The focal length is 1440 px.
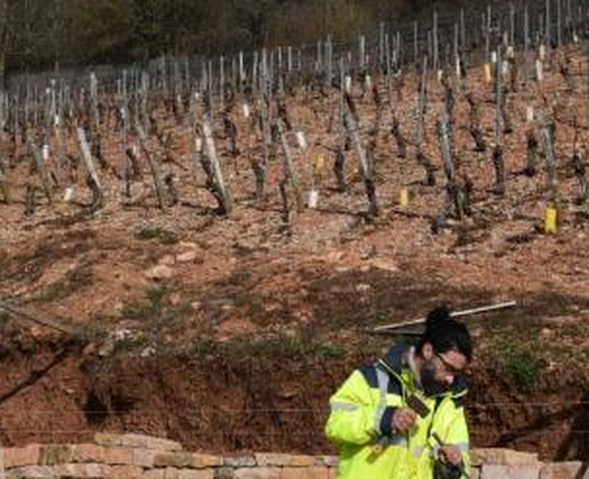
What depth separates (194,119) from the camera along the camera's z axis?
22.8 meters

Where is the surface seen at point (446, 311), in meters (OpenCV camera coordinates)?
(0.73, 0.34, 6.99)

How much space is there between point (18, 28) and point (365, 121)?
77.4 ft

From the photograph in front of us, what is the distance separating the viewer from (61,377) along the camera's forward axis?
40.6ft

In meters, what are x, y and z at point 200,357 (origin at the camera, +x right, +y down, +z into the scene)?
(-0.75, 0.94, 11.47)

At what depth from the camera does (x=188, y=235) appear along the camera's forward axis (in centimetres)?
1683

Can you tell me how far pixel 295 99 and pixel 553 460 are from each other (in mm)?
16935

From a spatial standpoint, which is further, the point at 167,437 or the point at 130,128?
the point at 130,128

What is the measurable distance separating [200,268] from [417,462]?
7.30 meters

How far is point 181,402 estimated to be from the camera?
1152cm

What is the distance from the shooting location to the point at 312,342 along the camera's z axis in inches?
439

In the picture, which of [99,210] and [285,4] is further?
[285,4]

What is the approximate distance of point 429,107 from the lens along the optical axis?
23042 mm

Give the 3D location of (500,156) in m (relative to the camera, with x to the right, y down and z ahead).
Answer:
(2.46, -1.00, 17.38)

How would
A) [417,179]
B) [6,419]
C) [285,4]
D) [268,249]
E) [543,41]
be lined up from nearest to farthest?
1. [6,419]
2. [268,249]
3. [417,179]
4. [543,41]
5. [285,4]

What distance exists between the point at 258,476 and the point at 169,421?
7.75 feet

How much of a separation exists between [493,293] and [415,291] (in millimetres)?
694

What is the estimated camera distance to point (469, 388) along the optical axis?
395 inches

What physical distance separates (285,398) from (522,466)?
277 cm

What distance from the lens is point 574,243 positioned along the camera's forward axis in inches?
593

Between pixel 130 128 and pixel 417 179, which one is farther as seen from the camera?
pixel 130 128

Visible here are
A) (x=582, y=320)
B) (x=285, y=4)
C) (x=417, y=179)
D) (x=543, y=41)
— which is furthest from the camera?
(x=285, y=4)

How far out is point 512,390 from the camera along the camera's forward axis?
32.3ft
